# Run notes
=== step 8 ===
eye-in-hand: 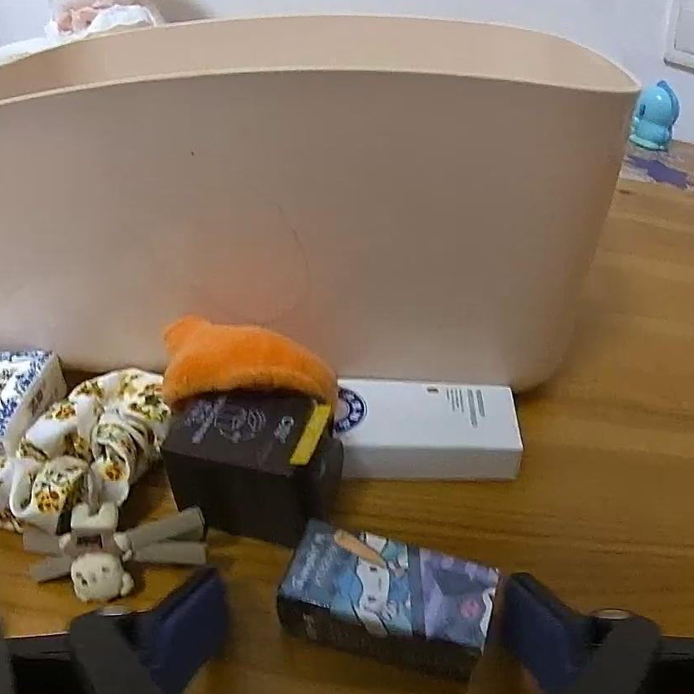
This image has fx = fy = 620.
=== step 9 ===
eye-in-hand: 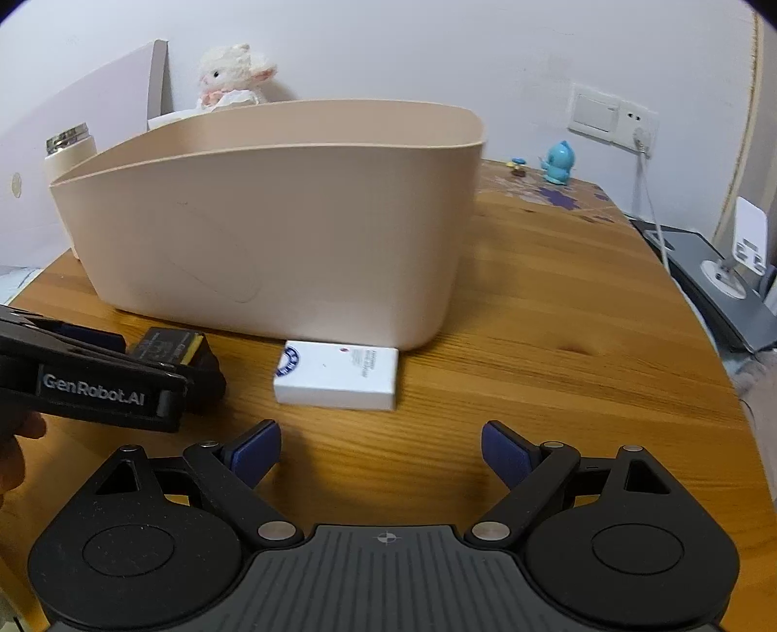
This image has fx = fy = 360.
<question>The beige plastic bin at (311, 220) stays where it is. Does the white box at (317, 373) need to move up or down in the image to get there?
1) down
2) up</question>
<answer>2) up</answer>
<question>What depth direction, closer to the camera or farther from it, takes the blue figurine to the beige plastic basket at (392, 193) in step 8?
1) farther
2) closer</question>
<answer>2) closer</answer>
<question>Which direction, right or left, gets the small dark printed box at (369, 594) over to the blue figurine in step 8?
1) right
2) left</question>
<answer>1) right</answer>
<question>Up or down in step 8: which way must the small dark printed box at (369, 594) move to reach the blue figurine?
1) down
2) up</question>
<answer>2) up</answer>
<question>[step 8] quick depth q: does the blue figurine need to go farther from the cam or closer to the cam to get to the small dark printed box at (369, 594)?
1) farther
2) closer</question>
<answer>2) closer</answer>
